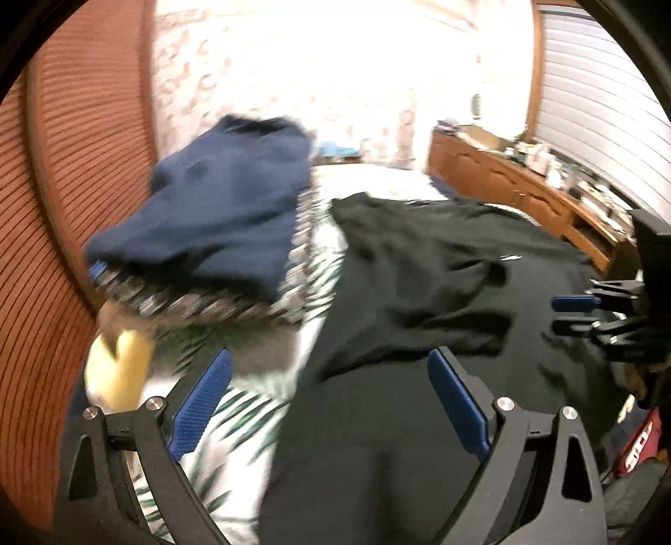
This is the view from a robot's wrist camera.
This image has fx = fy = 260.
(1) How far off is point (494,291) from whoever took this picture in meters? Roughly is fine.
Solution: Approx. 0.25 m.
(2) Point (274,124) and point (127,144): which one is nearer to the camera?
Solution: Point (274,124).
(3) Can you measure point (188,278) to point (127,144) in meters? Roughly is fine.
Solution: Approx. 0.96 m.
